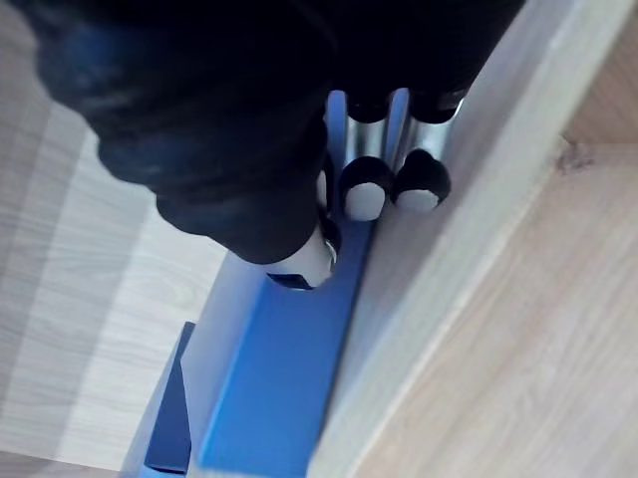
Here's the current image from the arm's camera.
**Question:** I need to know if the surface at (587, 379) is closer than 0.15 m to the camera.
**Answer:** No

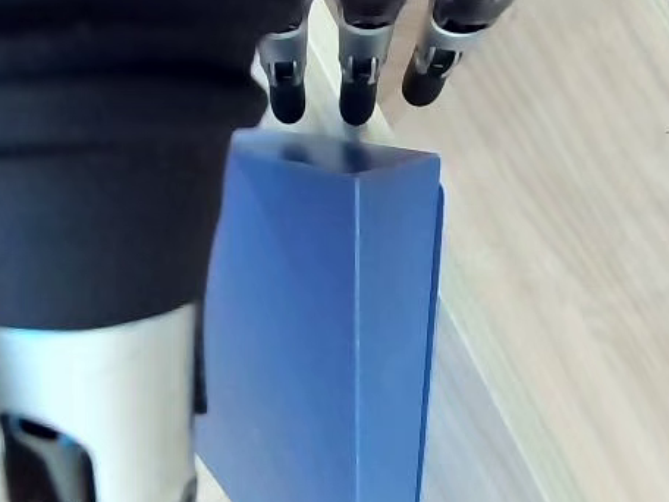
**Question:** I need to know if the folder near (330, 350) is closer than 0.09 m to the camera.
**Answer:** No

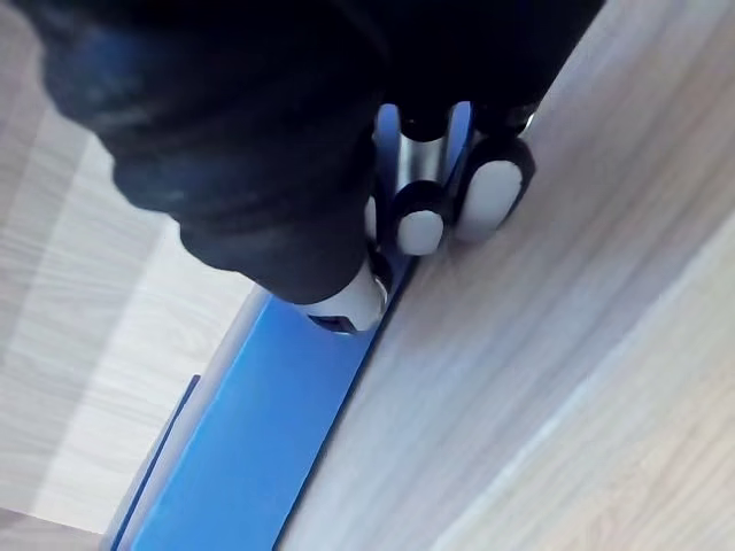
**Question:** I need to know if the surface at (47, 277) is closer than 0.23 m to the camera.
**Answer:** No

